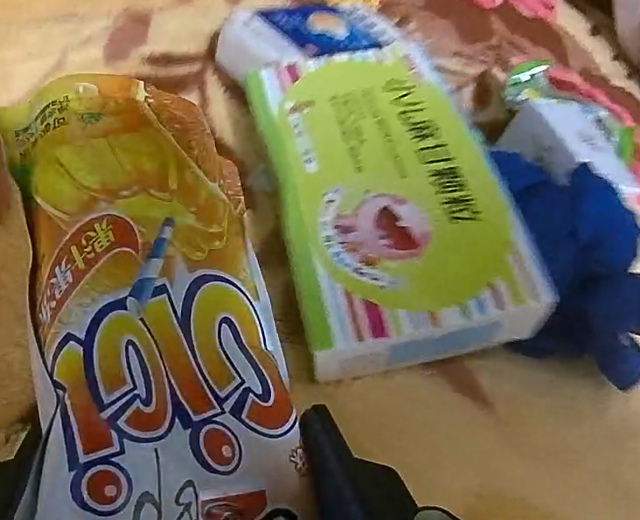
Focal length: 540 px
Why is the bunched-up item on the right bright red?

It isn't red; the bunched-up item on the right is dark blue.

So how far away from us is the spot at pixel column 49, row 461 in this picture?

About 7.1 centimeters.

Which is farther away in this picture, the blue cloth at pixel column 594, row 255 or the spot at pixel column 532, row 77?

The spot at pixel column 532, row 77 is more distant.

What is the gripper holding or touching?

The gripper appears to be holding an orange and white pouch with a picture of a striped straw on it.

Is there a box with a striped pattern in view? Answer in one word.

Yes

Check if the small white box at pixel column 312, row 36 is closer to camera than the orange juice pouch at pixel column 154, row 351. Yes or no?

no

